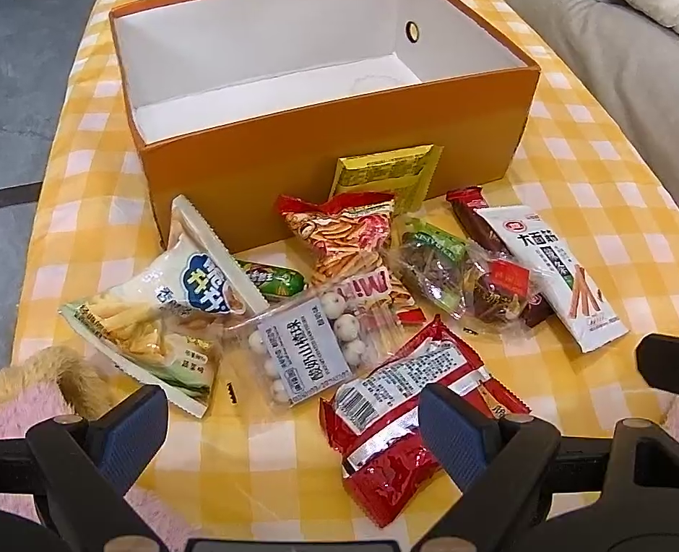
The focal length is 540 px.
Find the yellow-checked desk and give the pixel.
(601, 188)
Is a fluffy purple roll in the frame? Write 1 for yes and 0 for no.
0
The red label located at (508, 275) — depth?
13.3 inches
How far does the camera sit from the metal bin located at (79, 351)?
not in this picture
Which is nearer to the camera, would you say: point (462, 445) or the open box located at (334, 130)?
point (462, 445)
